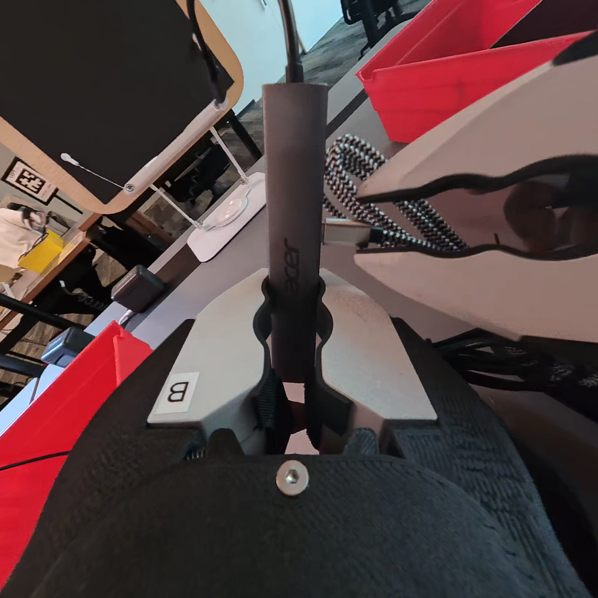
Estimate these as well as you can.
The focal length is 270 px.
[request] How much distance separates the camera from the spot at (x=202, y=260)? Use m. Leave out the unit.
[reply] 0.503
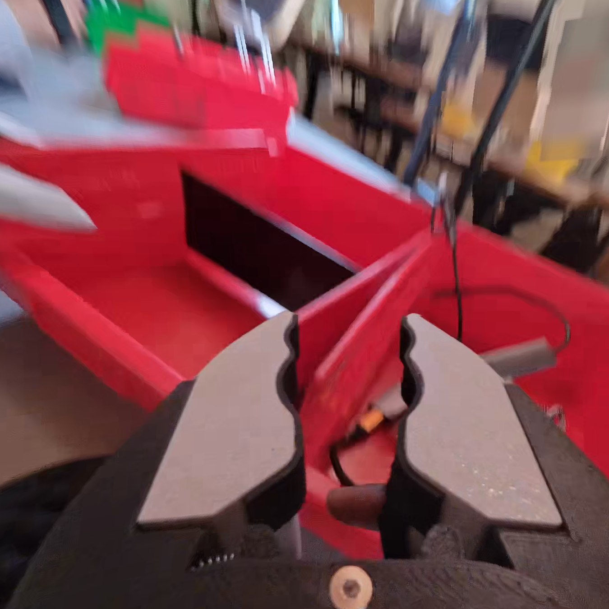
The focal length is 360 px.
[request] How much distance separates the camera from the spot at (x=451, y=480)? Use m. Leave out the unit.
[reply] 0.063
